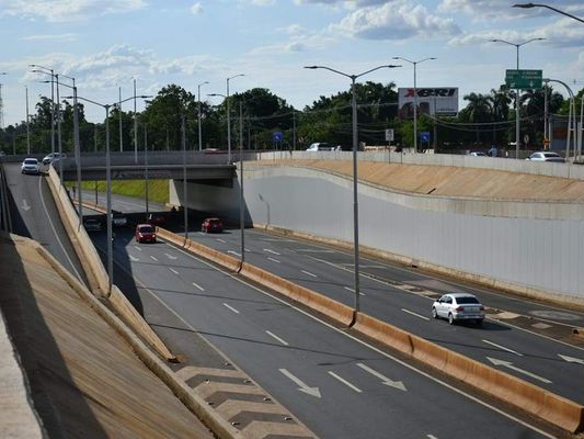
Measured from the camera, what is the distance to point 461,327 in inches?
1567

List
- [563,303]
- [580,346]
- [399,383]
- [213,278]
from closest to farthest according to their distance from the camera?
[399,383] → [580,346] → [563,303] → [213,278]

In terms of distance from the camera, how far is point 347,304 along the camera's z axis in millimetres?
45464

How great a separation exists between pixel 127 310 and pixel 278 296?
11.1 metres

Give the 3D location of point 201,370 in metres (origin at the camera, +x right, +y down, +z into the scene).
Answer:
(-3.05, 5.05, 31.68)

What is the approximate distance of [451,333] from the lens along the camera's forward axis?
126ft

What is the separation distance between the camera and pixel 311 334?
1511 inches

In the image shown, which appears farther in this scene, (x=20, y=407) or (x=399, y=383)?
(x=399, y=383)

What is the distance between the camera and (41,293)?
29904mm

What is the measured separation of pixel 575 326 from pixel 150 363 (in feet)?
68.4

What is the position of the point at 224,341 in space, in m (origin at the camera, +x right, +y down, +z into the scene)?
(-2.64, 4.76, 36.82)

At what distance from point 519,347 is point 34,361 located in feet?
72.6

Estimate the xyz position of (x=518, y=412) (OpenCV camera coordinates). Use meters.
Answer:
(6.15, 5.21, 25.63)

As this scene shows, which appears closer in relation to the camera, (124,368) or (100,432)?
(100,432)

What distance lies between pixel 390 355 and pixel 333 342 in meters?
3.10

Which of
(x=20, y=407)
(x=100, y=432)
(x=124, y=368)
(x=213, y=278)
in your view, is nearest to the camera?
(x=20, y=407)

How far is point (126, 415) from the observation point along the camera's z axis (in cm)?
1783

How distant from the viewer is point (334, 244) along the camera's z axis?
7668 centimetres

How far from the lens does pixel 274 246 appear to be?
250ft

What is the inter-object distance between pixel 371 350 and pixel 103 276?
17.5 metres

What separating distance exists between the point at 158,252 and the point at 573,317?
36254 mm

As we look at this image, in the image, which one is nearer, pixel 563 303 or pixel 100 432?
pixel 100 432

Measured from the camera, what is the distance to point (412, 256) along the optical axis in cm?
6311
